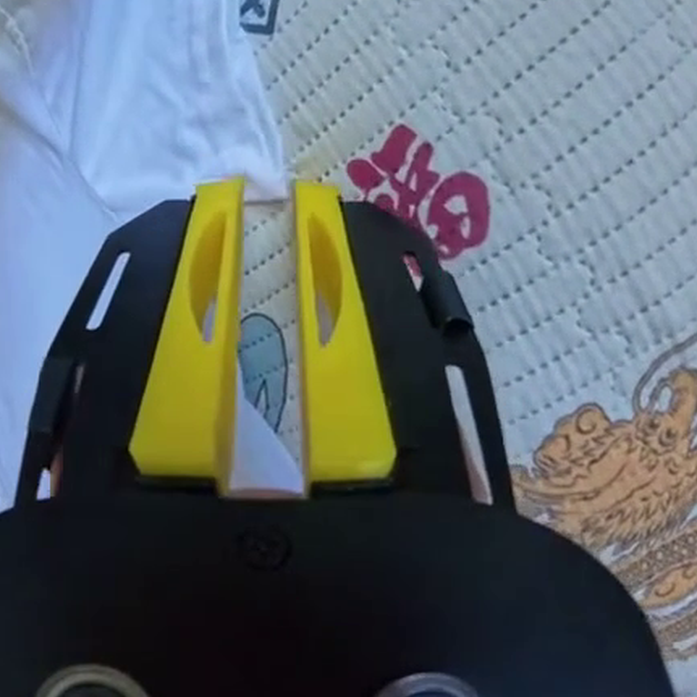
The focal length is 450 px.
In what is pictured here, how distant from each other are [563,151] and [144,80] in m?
0.174

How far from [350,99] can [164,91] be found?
0.089m

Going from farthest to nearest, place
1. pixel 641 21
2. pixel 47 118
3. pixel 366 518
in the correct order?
pixel 47 118 → pixel 641 21 → pixel 366 518

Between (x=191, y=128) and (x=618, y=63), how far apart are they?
6.33 inches

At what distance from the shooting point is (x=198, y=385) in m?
0.071

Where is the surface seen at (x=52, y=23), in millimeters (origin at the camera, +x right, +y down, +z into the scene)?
(-163, -170, 169)

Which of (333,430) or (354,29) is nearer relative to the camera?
(333,430)

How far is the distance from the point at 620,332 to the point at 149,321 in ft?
0.447

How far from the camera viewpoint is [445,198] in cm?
13.9

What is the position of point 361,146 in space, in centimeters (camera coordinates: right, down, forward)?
(0.6, -6.7, 14.3)

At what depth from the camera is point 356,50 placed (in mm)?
130

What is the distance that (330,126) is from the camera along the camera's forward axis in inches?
5.68

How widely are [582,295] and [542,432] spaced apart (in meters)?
0.049

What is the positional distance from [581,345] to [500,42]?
0.321 ft

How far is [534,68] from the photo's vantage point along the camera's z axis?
114mm

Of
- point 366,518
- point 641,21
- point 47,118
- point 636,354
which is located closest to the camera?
point 366,518

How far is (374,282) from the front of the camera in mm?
89

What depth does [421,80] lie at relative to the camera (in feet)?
0.416

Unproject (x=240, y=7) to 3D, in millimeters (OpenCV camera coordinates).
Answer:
(-38, -127, 135)

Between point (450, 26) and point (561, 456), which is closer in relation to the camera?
point (450, 26)

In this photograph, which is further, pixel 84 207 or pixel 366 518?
pixel 84 207

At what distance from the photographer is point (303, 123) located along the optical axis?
147 millimetres

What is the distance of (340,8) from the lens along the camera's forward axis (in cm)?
12.4
